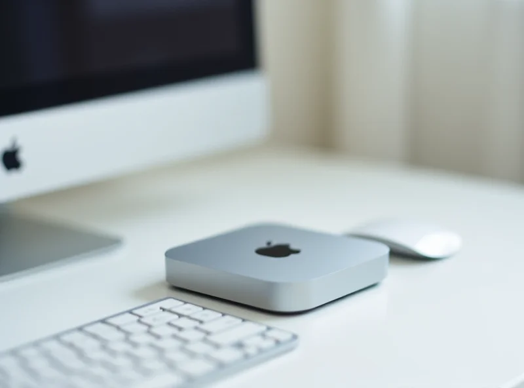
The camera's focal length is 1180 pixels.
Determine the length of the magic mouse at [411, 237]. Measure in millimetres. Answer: 111 mm
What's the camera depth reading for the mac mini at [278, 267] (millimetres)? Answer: 1050 mm
